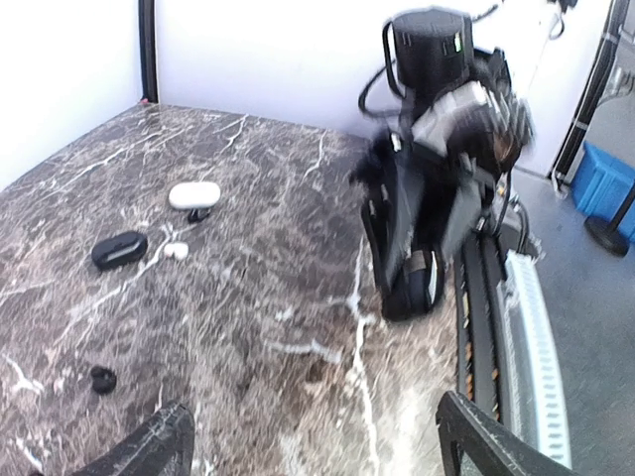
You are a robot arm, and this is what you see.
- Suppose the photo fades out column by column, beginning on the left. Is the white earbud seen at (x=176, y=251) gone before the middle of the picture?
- yes
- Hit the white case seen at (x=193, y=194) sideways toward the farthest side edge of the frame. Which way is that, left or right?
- right
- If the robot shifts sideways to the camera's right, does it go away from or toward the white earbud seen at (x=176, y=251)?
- away from
